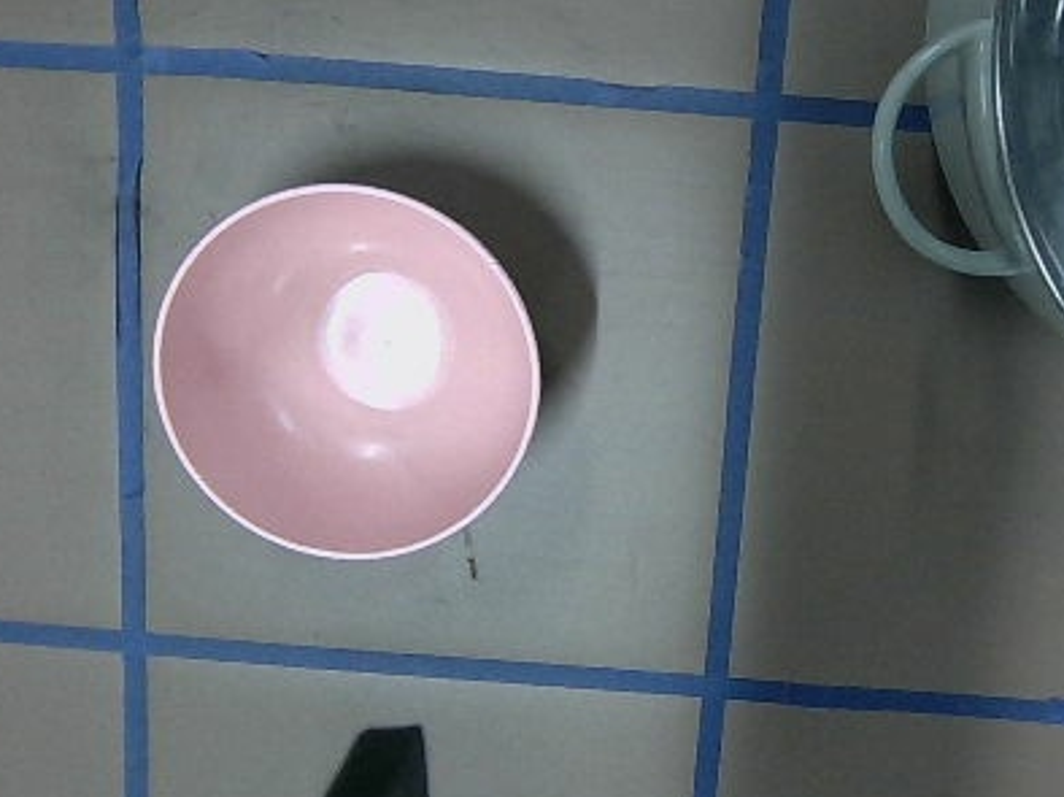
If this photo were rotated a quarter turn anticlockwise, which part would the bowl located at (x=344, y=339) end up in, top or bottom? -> bottom
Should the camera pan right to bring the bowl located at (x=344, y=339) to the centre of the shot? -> no
